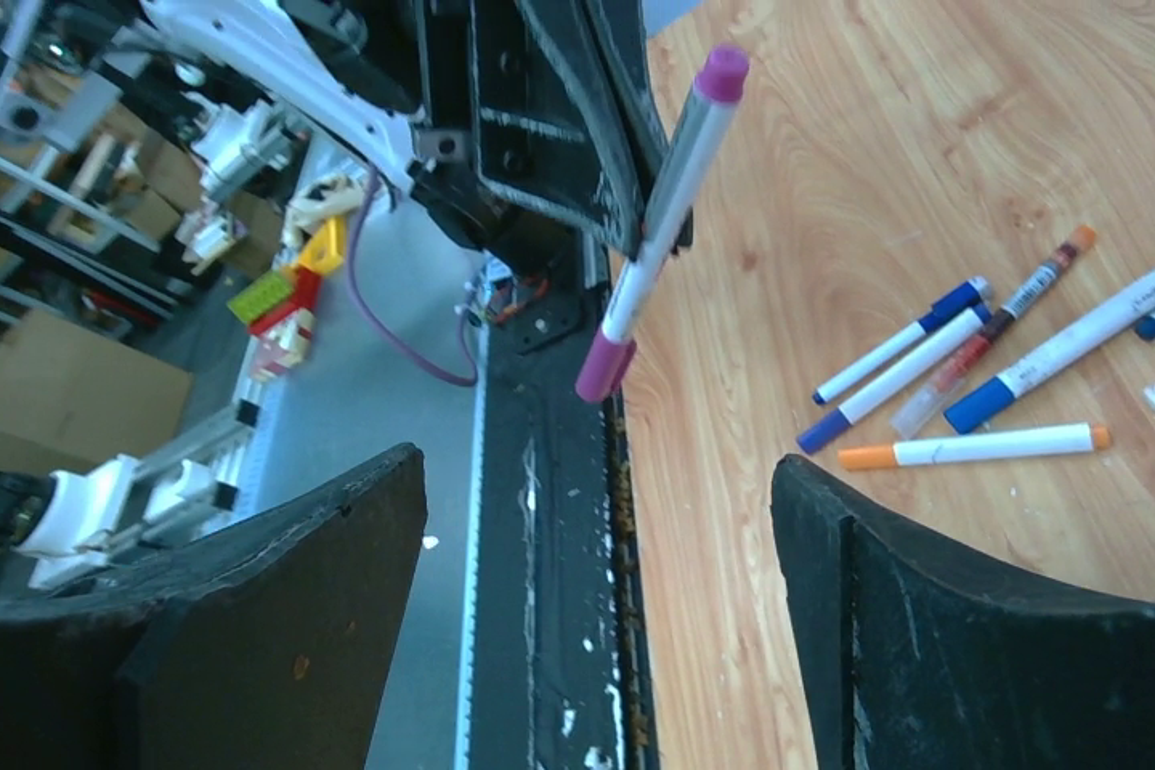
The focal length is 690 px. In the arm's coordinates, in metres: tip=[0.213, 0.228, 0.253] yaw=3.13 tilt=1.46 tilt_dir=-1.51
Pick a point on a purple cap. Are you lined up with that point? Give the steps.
Purple cap: at (719, 81)
Spot straight below the gripper: (887, 653)
Error right in the image: about 0.048 m (measured in the arm's xy plane; from this camera angle, the point appears left of the landing spot)
Error up in the image: about 0.060 m
Image right, in the arm's axes = (cos(yaw), sin(yaw)) = (cos(3.13), sin(3.13)) = (-1.000, 0.012)
Image up, in the arm's axes = (-sin(yaw), cos(yaw)) = (-0.012, -1.000)
Move = error right * image right + error up * image up = 0.048 * (-1.000, 0.012) + 0.060 * (-0.012, -1.000) = (-0.049, -0.059) m
Target = tip + move = (0.213, 0.228) + (-0.049, -0.059) = (0.164, 0.169) m
Distance to move = sqrt((-0.049)^2 + (-0.059)^2) = 0.077 m
Lined up (within 0.02 m)? 0.077 >= 0.02, so no
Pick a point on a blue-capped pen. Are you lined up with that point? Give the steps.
Blue-capped pen: at (974, 289)
Spot straight below the gripper: (887, 653)
Error right in the image: about 0.084 m
Error up in the image: about 0.171 m
Image right, in the arm's axes = (cos(yaw), sin(yaw)) = (cos(3.13), sin(3.13)) = (-1.000, 0.012)
Image up, in the arm's axes = (-sin(yaw), cos(yaw)) = (-0.012, -1.000)
Move = error right * image right + error up * image up = 0.084 * (-1.000, 0.012) + 0.171 * (-0.012, -1.000) = (-0.086, -0.170) m
Target = tip + move = (0.213, 0.228) + (-0.086, -0.170) = (0.127, 0.058) m
Distance to move = sqrt((-0.086)^2 + (-0.170)^2) = 0.191 m
Lined up (within 0.02 m)? 0.191 >= 0.02, so no
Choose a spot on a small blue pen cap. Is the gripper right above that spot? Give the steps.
Small blue pen cap: at (988, 400)
Spot straight below the gripper: (887, 653)
Error right in the image: about 0.075 m
Error up in the image: about 0.107 m
Image right, in the arm's axes = (cos(yaw), sin(yaw)) = (cos(3.13), sin(3.13)) = (-1.000, 0.012)
Image up, in the arm's axes = (-sin(yaw), cos(yaw)) = (-0.012, -1.000)
Move = error right * image right + error up * image up = 0.075 * (-1.000, 0.012) + 0.107 * (-0.012, -1.000) = (-0.076, -0.106) m
Target = tip + move = (0.213, 0.228) + (-0.076, -0.106) = (0.137, 0.122) m
Distance to move = sqrt((-0.076)^2 + (-0.106)^2) = 0.130 m
Lined up (within 0.02 m)? 0.130 >= 0.02, so no
